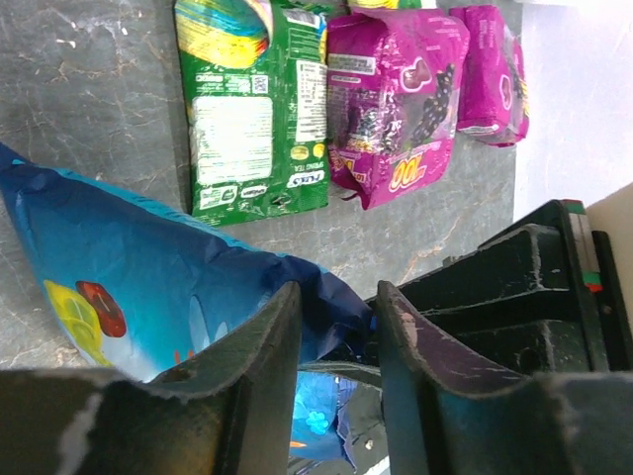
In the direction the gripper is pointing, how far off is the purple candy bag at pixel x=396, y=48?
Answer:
23.4 centimetres.
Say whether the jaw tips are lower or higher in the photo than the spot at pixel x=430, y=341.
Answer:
Higher.
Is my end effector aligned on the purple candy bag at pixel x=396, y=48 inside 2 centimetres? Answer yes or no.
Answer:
No.
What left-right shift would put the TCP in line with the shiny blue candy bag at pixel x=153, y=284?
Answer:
6.8 centimetres to the left.
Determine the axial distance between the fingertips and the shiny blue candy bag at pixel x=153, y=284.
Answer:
0.8 centimetres.
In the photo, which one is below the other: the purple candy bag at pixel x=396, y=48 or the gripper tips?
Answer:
The gripper tips.
